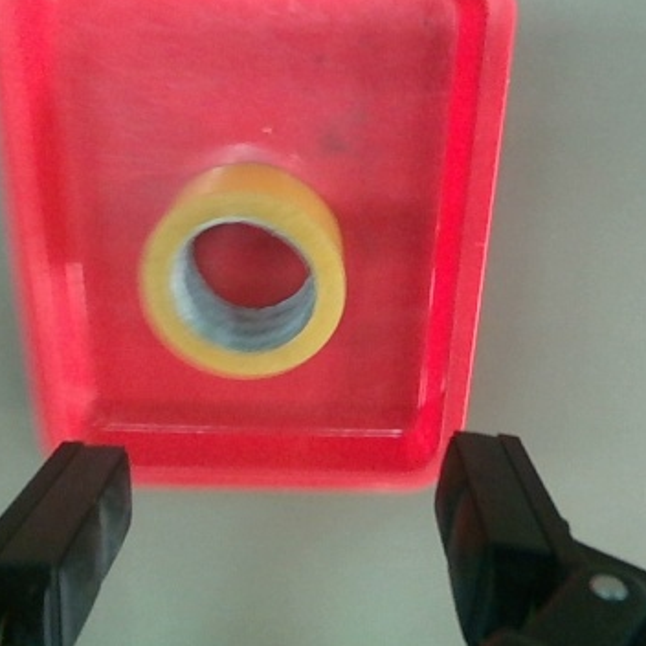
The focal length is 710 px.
Prompt: Suppose the length of the red tray seen at column 156, row 57 minus the length of the tape came out below zero. Must something have gone wrong?
Response: yes

Prompt: If the two vertical halves of the frame changed places, would the tape be found to the left of the centre line?
Response: no

Prompt: Which is more likely to get stuck when fed through a small hole, the tape or the red tray seen at column 156, row 57?
Response: the red tray

